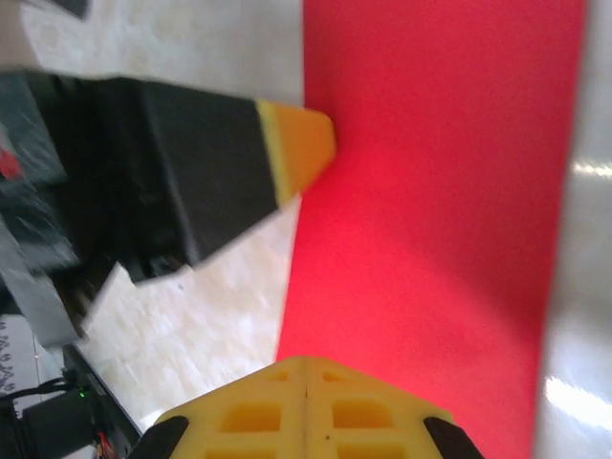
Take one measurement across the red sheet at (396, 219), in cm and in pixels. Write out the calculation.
Physical size ≈ 9.3 cm
Edge pixels: (301, 212), (556, 231)
Size in the image = sqrt((556 - 301)^2 + (231 - 212)^2) = 256 px
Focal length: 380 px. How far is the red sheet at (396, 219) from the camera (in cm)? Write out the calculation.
Distance from the camera = focal length * physical size / size in the image = 380 * 9.3 / 256 = 13.8 cm
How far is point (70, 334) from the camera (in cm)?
9.2
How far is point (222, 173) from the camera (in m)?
0.107
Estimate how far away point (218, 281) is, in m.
0.214
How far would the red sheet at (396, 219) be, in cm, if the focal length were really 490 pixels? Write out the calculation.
Distance from the camera = focal length * physical size / size in the image = 490 * 9.3 / 256 = 17.8 cm
